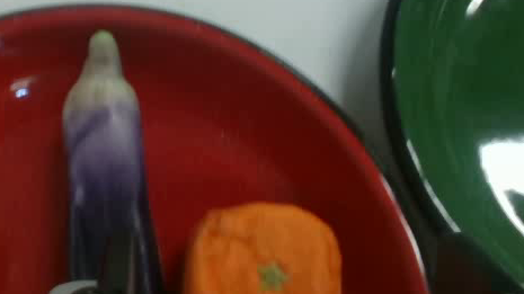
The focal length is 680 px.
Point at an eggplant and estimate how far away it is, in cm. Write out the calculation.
Pixel: (103, 122)
Endpoints: (69, 182), (144, 172)
Size in pixels = sqrt((144 - 69)^2 + (182 - 172)^2) = 76 px
Actual size ≈ 2.7 cm
Distance = focal length * actual size / size in pixels = 680 * 2.7 / 76 = 24.2 cm
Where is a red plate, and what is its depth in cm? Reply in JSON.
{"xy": [240, 131], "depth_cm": 27.0}
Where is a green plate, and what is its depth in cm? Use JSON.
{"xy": [455, 24], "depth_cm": 27.5}
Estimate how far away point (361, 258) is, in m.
0.236
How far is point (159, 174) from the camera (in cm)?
27.3
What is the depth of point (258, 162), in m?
0.267
